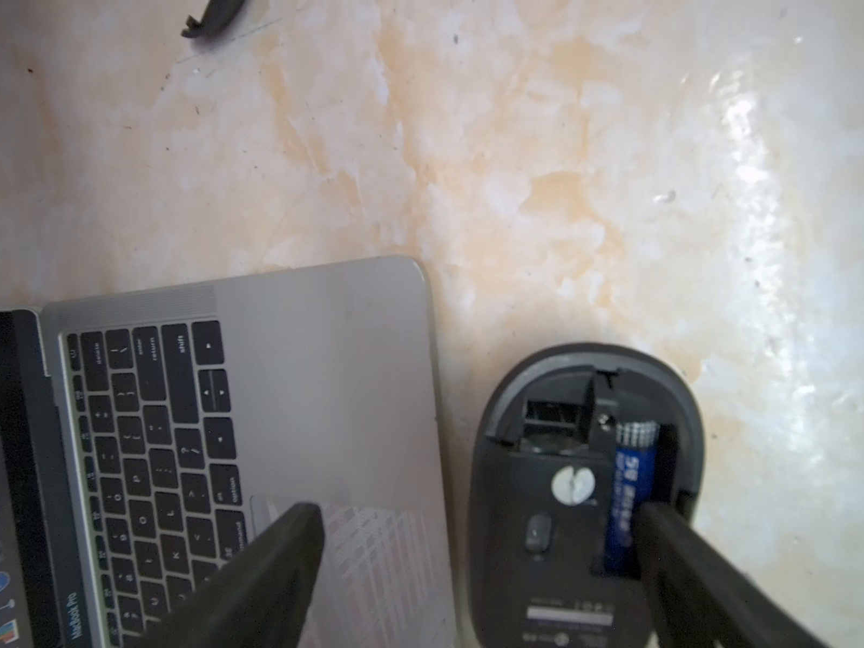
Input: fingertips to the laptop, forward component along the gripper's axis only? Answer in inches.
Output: 2.6 inches.
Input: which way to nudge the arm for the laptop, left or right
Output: Left.
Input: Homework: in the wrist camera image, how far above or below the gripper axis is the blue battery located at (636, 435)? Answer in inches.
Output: 1.0 inches up.
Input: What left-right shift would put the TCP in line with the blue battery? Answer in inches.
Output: 1.5 inches right.
